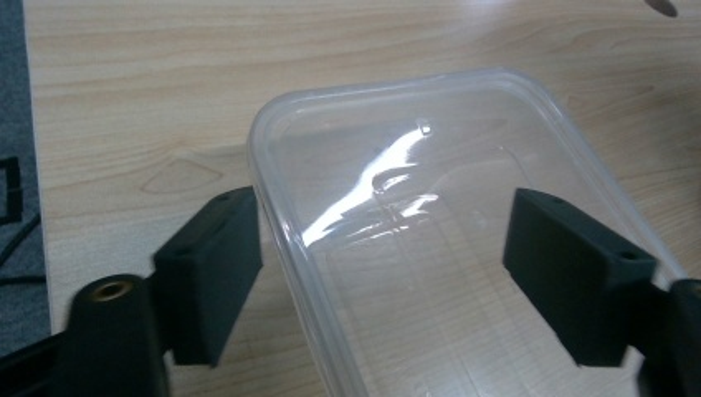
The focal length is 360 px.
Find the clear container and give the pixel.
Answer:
(430, 240)

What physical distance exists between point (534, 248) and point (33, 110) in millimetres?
193

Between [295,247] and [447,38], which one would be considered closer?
[295,247]

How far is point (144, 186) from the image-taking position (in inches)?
5.69

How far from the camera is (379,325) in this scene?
14.4cm

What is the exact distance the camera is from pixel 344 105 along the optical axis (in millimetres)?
192

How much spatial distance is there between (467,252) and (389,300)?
0.048 meters

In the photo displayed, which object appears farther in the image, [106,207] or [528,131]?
[528,131]

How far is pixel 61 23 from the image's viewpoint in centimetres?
17.0

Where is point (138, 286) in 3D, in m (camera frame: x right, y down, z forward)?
(-0.039, 0.016, 0.065)

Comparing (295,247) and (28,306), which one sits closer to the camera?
(295,247)

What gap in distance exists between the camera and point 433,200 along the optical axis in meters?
0.179

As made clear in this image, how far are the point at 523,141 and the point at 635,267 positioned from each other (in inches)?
6.61

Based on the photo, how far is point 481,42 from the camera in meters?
0.258

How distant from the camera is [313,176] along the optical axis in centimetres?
16.7

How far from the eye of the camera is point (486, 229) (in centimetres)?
18.0

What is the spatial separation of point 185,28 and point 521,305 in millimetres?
218

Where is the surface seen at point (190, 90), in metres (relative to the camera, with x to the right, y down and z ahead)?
(-0.077, -0.052, 0.171)
